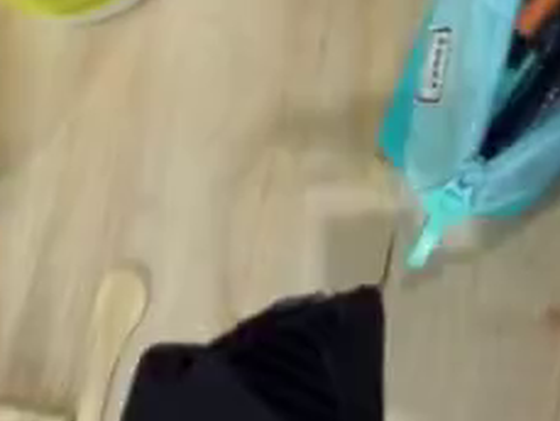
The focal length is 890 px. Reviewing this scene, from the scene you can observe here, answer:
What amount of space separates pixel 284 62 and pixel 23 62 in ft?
0.447

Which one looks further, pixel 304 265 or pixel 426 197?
pixel 304 265

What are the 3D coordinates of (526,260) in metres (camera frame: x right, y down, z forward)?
(0.117, 0.024, 0.412)

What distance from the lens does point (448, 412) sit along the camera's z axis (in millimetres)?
418

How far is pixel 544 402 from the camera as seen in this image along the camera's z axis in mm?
407

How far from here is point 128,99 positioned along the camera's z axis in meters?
0.462

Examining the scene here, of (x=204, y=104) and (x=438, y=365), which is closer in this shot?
(x=438, y=365)

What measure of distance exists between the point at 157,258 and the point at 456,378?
160 mm

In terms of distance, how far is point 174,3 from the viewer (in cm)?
45.8

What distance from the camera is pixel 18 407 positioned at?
1.503ft

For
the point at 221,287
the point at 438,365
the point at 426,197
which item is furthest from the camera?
the point at 221,287

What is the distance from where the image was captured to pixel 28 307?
1.545ft

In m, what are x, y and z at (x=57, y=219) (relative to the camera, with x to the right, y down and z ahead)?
(-0.111, 0.005, 0.469)

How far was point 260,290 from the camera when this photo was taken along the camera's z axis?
0.442m

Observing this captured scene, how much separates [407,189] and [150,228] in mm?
130

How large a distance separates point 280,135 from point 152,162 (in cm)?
6.6

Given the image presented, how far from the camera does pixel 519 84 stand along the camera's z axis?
380mm

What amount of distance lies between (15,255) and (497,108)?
255mm

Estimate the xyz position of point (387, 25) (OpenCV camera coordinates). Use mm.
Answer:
(53, -89, 432)

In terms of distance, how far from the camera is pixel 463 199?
0.351m

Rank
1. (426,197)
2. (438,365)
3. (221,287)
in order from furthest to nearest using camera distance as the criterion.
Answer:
1. (221,287)
2. (438,365)
3. (426,197)

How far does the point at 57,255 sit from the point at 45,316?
0.032 metres
